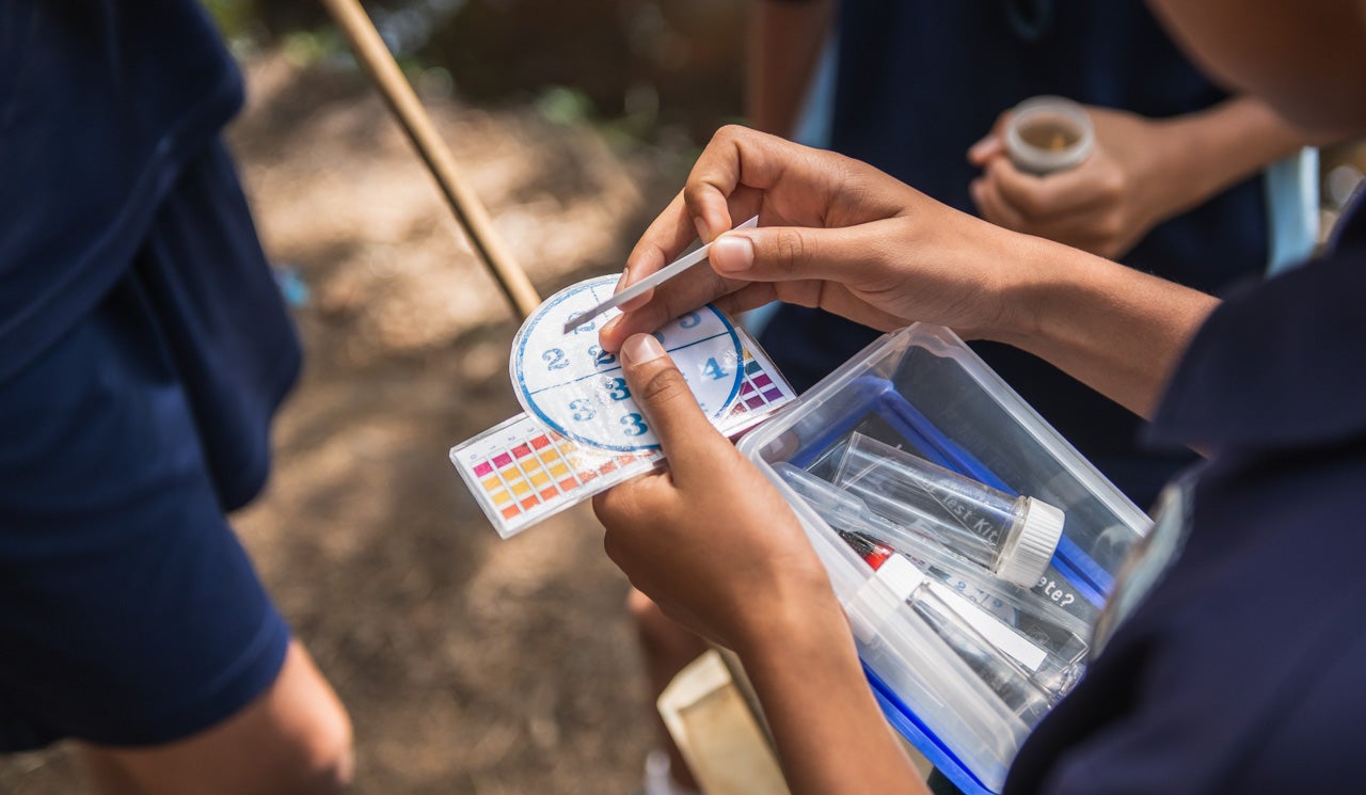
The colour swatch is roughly 35 mm across.
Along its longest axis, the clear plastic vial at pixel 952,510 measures 86 mm.
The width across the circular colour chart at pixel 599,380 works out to 87 mm.
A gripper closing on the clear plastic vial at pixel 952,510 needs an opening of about 25 mm.
